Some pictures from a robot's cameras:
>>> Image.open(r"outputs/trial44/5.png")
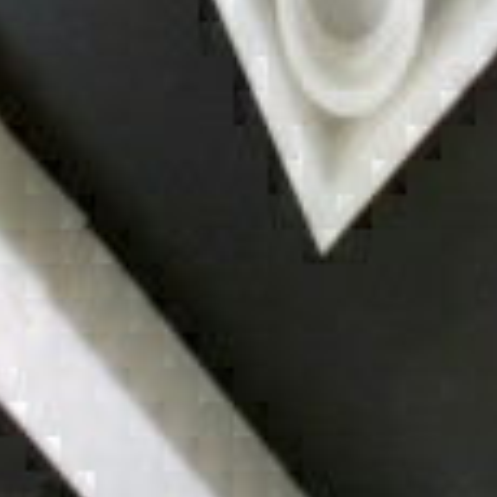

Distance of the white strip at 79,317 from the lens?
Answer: 17.5 cm
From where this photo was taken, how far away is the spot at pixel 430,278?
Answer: 18.8 cm
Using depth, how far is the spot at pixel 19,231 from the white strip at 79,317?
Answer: 1.9 cm
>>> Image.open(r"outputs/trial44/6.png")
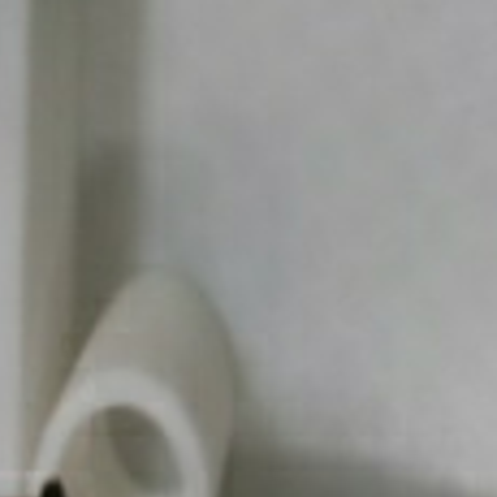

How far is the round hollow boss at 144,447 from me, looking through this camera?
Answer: 13.5 cm
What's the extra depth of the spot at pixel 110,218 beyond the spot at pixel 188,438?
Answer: 3.5 cm
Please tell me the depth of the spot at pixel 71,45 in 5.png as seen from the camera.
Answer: 18.6 cm
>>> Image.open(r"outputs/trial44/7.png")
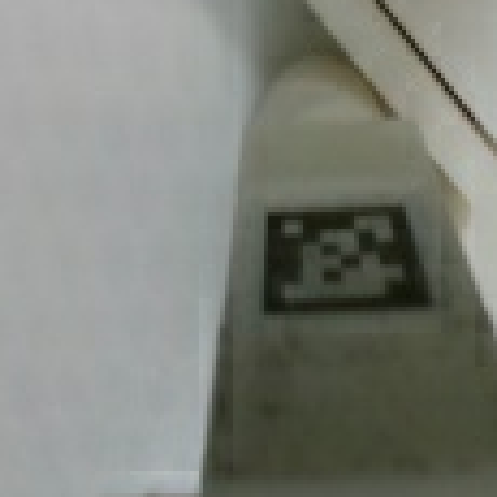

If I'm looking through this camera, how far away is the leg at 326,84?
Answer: 13.0 cm
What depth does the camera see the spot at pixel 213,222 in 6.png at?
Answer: 15.1 cm
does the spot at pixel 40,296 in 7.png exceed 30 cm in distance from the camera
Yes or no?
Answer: No
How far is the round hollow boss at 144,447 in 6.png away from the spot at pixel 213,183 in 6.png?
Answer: 3.5 cm
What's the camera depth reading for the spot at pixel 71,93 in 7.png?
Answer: 14.6 cm
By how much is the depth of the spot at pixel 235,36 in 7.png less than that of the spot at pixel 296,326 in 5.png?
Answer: 5.2 cm
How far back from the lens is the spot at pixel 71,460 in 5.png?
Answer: 17.8 cm
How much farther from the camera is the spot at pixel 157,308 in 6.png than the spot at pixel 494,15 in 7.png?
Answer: 3.6 cm
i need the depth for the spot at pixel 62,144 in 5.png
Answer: 19.2 cm
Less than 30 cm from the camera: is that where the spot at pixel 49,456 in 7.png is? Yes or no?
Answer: Yes
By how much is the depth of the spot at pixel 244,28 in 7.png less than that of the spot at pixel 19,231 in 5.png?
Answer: 3.3 cm
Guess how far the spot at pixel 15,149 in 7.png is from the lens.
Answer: 14.8 cm
